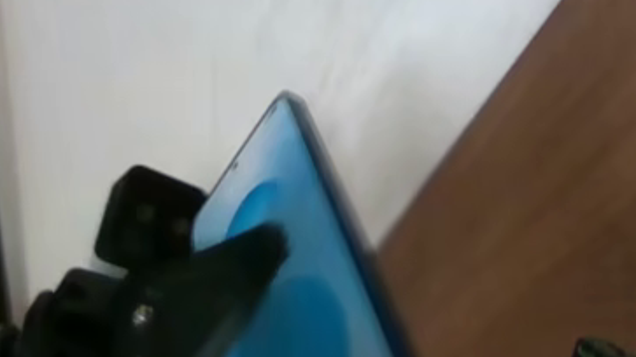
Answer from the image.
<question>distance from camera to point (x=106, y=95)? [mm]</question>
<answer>406</answer>
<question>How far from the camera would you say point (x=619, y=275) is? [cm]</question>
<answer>35.0</answer>
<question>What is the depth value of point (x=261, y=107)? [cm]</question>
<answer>44.5</answer>
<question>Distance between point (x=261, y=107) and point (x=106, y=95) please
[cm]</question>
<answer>11.7</answer>
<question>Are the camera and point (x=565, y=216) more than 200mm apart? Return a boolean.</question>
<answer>True</answer>
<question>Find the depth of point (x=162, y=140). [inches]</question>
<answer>17.9</answer>
